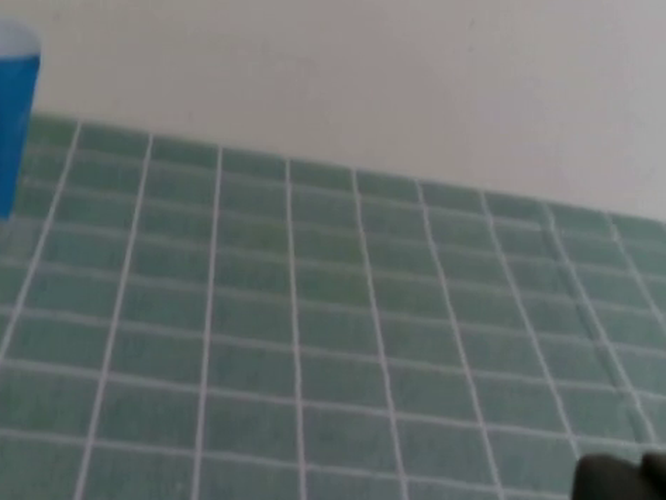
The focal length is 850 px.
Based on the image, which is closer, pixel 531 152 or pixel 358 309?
pixel 358 309

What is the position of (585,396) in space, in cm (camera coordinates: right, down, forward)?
(14.3, 8.4, 49.3)

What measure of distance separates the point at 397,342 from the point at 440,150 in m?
0.20

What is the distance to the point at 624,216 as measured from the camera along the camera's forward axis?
2.246ft

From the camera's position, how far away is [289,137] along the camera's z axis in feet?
2.05

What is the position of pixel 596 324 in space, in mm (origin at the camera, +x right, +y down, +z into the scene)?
(168, 48, 555)

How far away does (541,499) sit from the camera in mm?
420

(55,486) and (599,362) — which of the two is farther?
(599,362)

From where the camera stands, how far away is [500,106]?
623mm

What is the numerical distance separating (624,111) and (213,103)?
0.29 m

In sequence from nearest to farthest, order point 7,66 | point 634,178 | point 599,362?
point 7,66
point 599,362
point 634,178

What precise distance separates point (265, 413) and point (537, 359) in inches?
7.03

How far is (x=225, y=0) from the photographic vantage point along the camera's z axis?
0.56m

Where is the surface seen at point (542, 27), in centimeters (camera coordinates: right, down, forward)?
(14.0, -14.9, 58.9)

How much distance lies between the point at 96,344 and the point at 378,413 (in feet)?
0.49

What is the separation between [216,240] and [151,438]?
168mm

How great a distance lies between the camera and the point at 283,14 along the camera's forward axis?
0.57 metres

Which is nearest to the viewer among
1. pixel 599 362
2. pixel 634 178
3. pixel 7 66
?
pixel 7 66

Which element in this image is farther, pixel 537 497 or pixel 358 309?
pixel 358 309

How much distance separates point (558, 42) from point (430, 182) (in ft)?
0.43

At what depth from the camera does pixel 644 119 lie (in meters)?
0.64

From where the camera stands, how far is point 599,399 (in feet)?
1.62

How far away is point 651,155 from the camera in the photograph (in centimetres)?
65.7
